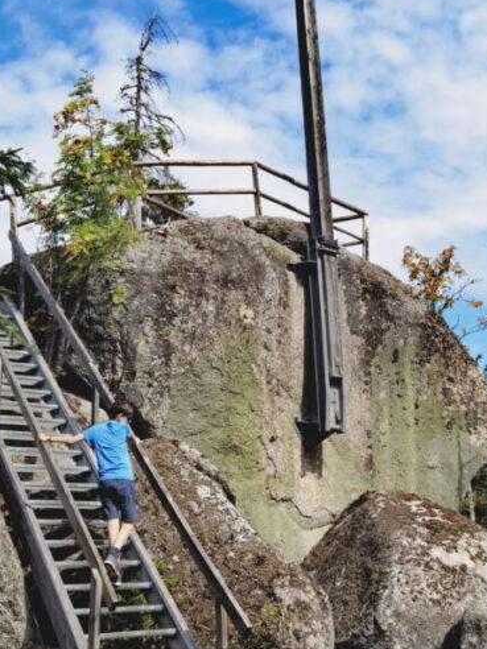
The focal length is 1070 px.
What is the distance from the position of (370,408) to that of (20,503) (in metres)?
6.84

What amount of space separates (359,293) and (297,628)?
7.08m

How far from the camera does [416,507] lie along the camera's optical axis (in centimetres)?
1347

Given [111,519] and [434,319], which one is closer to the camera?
[111,519]

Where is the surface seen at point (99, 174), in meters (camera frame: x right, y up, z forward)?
(-2.02, 2.12, 15.35)

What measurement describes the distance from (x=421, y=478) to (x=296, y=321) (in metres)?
3.21

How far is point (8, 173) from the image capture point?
8.19 meters

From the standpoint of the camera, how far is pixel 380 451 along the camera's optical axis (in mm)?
16274

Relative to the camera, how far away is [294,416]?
606 inches

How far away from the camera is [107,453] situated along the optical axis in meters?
11.1

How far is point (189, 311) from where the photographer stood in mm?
14829

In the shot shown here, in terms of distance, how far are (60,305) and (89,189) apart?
1.69 m

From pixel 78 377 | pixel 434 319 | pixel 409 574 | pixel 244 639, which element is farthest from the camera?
pixel 434 319

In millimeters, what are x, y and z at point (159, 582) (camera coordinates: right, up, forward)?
(-802, -2480, 10477)

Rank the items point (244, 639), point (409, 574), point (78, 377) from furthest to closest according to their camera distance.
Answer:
point (78, 377) > point (409, 574) > point (244, 639)

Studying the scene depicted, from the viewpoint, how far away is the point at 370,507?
13623 millimetres

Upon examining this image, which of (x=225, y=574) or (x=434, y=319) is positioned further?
(x=434, y=319)

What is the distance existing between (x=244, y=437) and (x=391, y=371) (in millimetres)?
3211

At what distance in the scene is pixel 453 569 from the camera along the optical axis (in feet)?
41.1

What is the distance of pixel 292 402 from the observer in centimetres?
1542

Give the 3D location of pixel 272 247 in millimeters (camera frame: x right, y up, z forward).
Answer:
(443, 1160, 16151)

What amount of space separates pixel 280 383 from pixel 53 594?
6.00 m

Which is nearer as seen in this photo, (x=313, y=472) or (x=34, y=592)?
(x=34, y=592)
